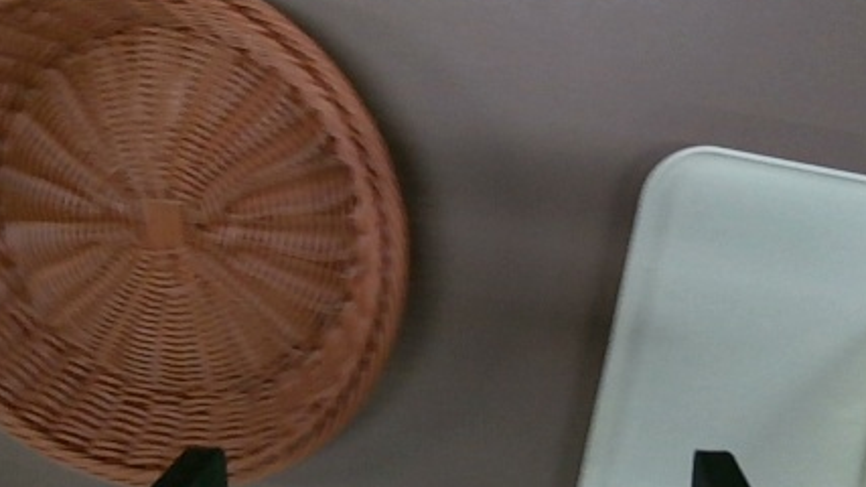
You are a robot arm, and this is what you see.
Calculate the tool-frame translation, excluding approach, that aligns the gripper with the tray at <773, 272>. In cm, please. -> right: 15.3, then down: 3.0
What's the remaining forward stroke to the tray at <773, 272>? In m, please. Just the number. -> 0.273
